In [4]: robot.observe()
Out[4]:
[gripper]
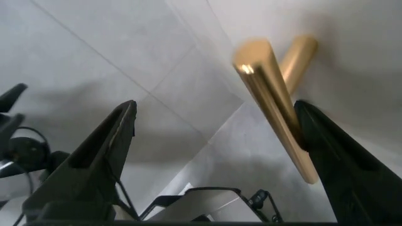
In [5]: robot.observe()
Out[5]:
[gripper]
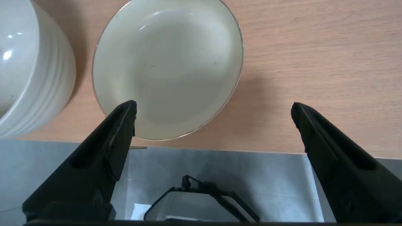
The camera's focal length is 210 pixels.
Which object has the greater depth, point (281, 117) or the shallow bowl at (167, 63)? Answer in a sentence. The more distant is the shallow bowl at (167, 63).
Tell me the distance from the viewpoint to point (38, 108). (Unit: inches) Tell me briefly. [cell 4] Looks like 20.0 in.
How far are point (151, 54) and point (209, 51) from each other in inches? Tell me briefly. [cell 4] Best guess: 6.8 in.
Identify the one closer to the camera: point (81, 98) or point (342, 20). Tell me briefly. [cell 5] Going with point (342, 20).
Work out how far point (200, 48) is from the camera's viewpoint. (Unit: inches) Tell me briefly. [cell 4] Maybe 24.4 in.
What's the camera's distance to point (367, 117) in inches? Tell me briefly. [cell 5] Approximately 6.7 in.
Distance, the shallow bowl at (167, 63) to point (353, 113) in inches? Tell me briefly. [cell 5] Just about 7.1 in.
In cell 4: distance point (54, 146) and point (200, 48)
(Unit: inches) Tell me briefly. Approximately 20.0 in.
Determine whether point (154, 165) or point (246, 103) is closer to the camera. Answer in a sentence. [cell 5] Pretty sure it's point (246, 103).
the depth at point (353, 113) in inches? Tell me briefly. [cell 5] Roughly 6.8 in.
